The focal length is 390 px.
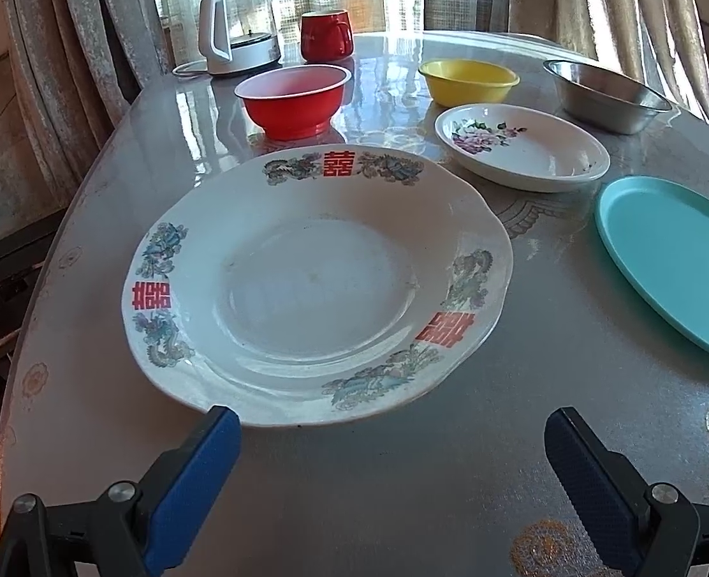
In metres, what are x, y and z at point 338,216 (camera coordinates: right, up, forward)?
(-0.010, 0.045, 0.244)

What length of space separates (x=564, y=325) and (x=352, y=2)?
43.79 inches

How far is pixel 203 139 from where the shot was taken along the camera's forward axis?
1.258 ft

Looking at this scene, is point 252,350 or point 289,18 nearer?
point 252,350

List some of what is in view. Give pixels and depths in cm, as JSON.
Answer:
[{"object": "large white patterned plate", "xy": [319, 285], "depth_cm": 20.8}]

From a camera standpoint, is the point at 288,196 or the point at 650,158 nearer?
the point at 288,196

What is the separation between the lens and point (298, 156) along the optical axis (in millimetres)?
253

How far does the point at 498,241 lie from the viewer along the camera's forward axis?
18.1 cm

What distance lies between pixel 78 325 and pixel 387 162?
0.232 metres

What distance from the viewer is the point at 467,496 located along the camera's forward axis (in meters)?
0.134

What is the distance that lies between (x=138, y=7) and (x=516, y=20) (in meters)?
1.056

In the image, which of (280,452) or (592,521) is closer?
(592,521)

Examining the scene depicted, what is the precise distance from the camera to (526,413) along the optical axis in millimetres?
156

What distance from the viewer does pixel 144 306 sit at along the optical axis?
0.171 meters

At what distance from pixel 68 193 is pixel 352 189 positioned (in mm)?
1224

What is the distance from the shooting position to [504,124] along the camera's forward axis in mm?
342

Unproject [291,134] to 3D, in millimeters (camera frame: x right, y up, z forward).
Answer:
(-62, 145, 349)

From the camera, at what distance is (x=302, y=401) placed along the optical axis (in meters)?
0.133
